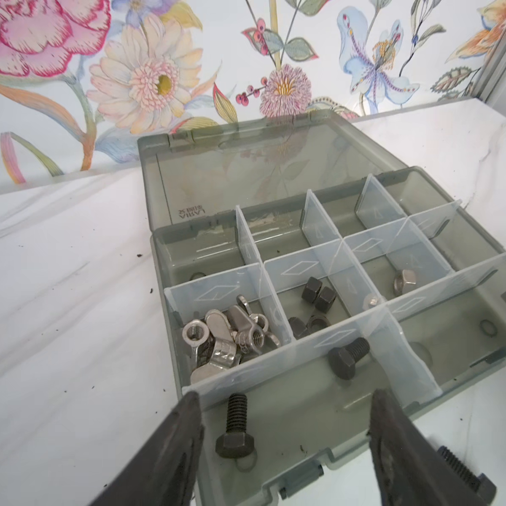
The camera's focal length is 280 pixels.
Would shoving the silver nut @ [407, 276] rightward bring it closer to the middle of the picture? No
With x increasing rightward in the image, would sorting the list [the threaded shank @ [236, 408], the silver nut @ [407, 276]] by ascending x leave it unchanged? Yes
